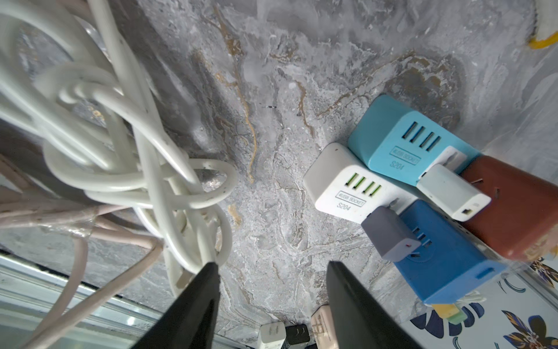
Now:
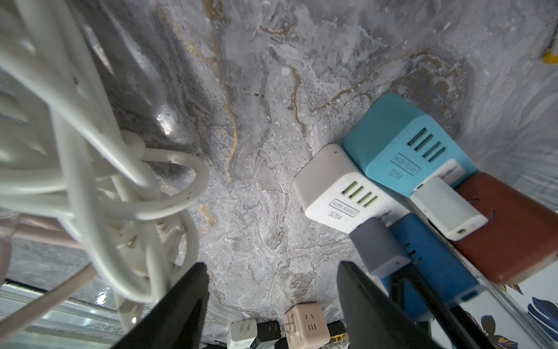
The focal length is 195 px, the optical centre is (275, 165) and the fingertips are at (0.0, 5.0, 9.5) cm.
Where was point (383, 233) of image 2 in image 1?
[392, 220]
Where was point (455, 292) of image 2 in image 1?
[466, 268]
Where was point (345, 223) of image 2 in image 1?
[354, 213]
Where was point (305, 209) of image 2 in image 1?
[314, 202]
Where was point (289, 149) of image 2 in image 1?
[301, 150]
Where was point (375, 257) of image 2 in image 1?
[385, 243]
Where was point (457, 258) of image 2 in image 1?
[465, 237]
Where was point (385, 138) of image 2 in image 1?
[381, 133]
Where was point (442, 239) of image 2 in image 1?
[451, 223]
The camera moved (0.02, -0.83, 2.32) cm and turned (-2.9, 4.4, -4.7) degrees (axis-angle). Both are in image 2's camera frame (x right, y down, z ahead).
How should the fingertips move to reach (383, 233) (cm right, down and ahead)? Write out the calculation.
Same point in image 1: (392, 220)
Lens distortion: small
Corrected for the turn = (392, 220) rotated by (2.9, -4.4, 4.7) degrees = (367, 216)
Disparity in y = 216 − 233 = -17 px
Pixels from centre = 216 − 165 = 51 px
Depth = (focal length × move down − pixels from centre × move ahead) / disparity = (195 × (-0.83) − 51 × 2.32) / (-17) = (-161.85 − 118.32) / (-17) = -280.17 / (-17) = 16.5 cm
Right of the camera ≈ 9.2 cm
Down from the camera ≈ 5.3 cm
Offset = (right, down, depth) − fingertips = (9.2, 5.3, 16.5) − (0.0, 5.0, 9.5) = (9.2, 0.3, 7.0) cm
If I closed now, would that point be between the fingertips? no
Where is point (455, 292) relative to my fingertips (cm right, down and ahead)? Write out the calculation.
Same point in image 1: (466, 268)
Lens distortion: small
Corrected for the turn = (466, 268) rotated by (2.9, -4.4, 4.7) degrees = (427, 263)
Disparity in y = 263 − 292 = -29 px
Pixels from centre = 263 − 165 = 98 px
Depth = (focal length × move down − pixels from centre × move ahead) / disparity = (195 × (-0.83) − 98 × 2.32) / (-29) = (-161.85 − 227.36) / (-29) = -389.21 / (-29) = 13.4 cm
Right of the camera ≈ 12.4 cm
Down from the camera ≈ 8.2 cm
Offset = (right, down, depth) − fingertips = (12.4, 8.2, 13.4) − (0.0, 5.0, 9.5) = (12.4, 3.2, 3.9) cm
If I closed now, would that point be between the fingertips? no
